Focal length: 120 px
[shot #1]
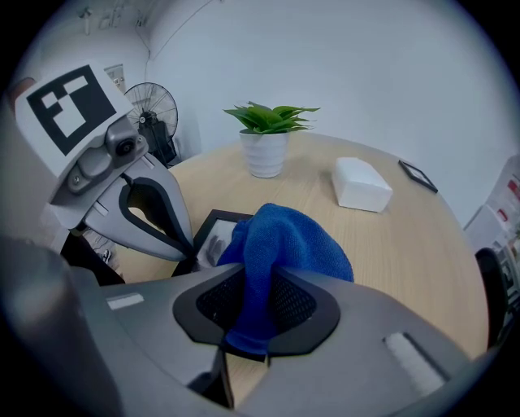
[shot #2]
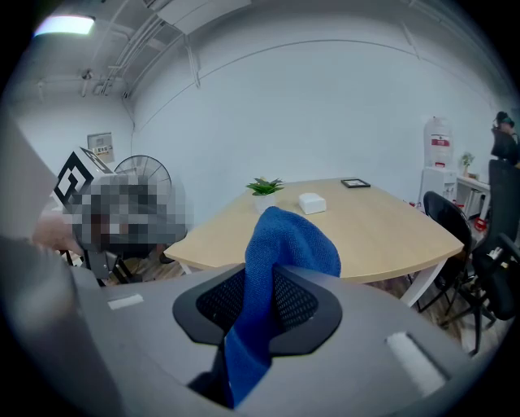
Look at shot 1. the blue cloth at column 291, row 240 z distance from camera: 101 millimetres
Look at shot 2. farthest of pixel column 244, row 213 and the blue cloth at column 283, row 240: Pixel column 244, row 213
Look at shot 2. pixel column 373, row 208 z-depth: 397 millimetres
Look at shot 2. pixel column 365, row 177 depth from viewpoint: 906 millimetres
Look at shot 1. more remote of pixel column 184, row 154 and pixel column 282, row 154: Pixel column 184, row 154
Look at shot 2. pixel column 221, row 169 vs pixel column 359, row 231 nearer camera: Pixel column 359, row 231
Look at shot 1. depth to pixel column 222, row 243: 144 millimetres
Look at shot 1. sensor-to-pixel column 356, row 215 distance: 176 millimetres
